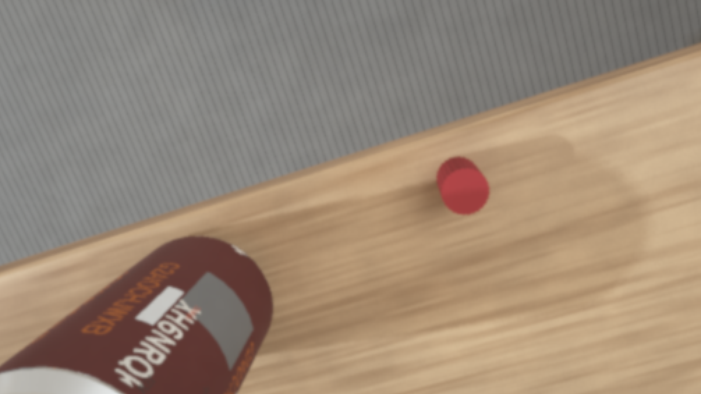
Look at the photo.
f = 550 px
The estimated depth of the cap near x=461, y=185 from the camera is 0.21 m.
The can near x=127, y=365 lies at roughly 0.15 m from the camera.
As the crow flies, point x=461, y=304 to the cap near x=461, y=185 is 0.07 m.
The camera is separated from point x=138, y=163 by 1.10 m.
